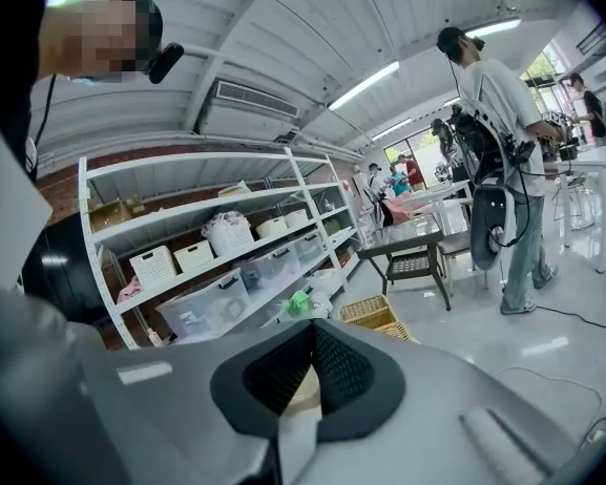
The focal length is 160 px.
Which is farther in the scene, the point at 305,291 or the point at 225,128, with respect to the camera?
the point at 225,128

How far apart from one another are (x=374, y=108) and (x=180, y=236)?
14.142 ft

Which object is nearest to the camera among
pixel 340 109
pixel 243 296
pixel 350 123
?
pixel 243 296

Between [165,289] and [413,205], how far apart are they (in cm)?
298.2

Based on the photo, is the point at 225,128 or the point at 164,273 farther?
the point at 225,128

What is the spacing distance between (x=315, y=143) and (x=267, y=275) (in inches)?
112.87

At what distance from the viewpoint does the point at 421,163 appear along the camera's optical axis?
13.396ft

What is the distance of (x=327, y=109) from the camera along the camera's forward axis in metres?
2.213

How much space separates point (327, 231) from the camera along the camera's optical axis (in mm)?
2396

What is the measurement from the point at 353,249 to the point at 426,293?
156.2cm

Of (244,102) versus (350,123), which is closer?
(244,102)

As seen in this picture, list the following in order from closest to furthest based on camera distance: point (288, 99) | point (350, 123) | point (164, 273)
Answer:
point (164, 273)
point (288, 99)
point (350, 123)

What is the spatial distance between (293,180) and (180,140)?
1.824m

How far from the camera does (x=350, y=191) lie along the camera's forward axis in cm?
287.3

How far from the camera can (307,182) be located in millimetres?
2976

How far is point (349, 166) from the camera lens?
4802 millimetres

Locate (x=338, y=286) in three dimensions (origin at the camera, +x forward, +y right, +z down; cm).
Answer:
(170.3, 39.4, 48.6)

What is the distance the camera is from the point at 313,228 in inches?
90.64

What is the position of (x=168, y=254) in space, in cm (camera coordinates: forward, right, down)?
(91.9, -92.7, 8.2)

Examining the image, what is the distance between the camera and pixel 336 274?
1.718m

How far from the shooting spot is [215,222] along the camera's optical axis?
1.157 m

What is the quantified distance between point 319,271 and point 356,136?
3.833m

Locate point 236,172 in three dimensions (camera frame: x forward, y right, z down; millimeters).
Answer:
(1691, -768, -805)
